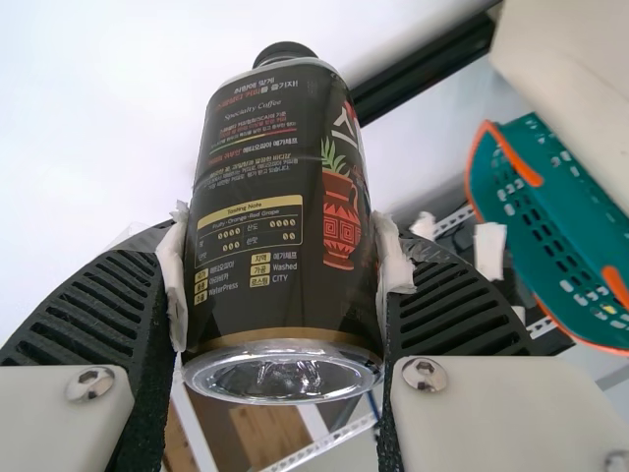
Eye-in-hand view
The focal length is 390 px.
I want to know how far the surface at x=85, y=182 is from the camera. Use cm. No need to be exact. 49 centimeters
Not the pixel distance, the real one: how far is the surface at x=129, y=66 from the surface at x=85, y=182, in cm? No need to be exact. 19 centimeters
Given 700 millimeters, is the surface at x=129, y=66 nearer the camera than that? yes
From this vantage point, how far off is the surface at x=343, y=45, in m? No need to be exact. 0.46 meters
